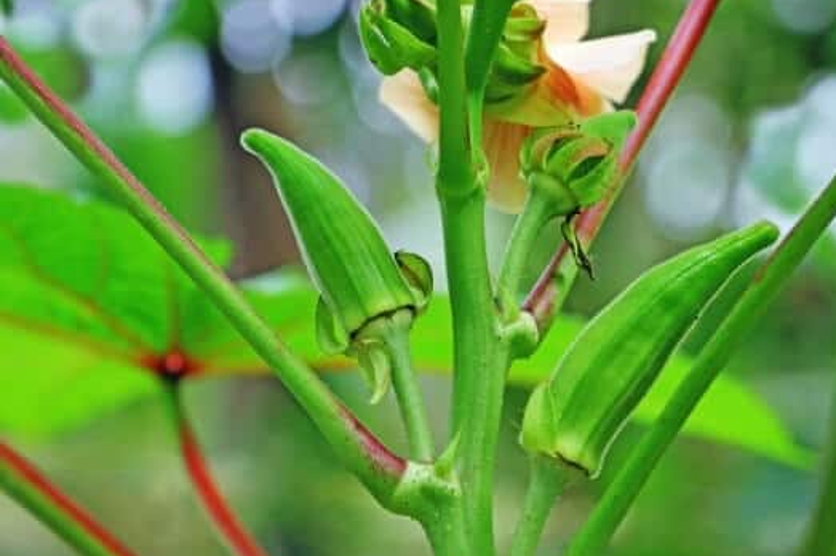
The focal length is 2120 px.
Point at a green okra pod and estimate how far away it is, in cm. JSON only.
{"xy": [344, 258], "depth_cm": 52.3}
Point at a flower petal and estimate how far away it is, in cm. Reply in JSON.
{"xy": [606, 61], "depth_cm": 56.3}
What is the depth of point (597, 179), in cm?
54.4
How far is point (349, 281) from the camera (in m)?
0.523
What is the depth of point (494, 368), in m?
0.526
